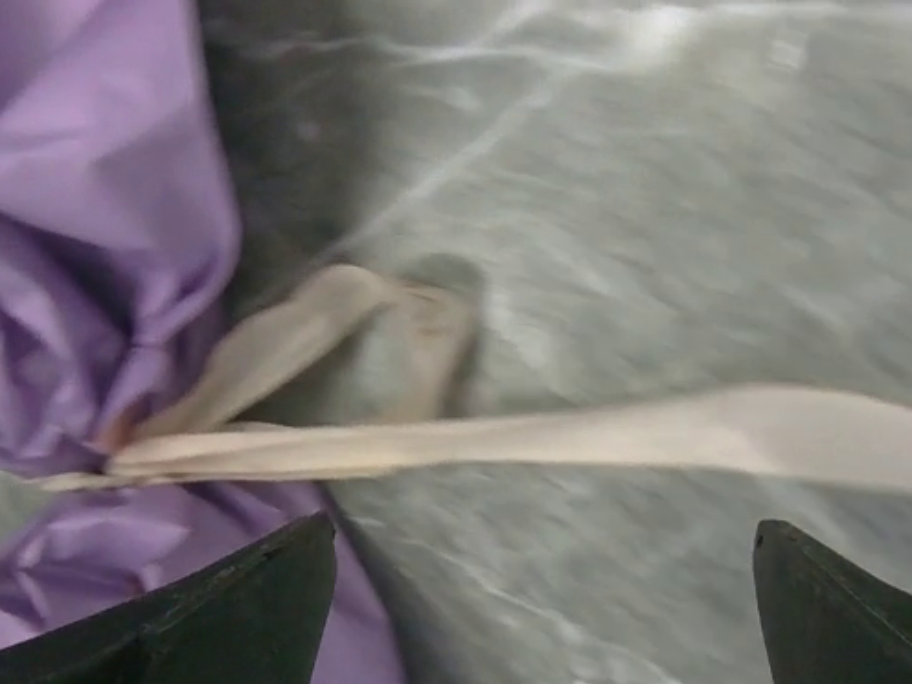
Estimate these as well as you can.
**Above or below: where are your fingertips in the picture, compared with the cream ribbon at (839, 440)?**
below

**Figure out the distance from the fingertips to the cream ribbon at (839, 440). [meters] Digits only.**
0.089

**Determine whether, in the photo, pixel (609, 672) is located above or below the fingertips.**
below

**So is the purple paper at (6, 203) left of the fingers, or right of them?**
left

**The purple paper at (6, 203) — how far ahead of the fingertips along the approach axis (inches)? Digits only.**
3.6

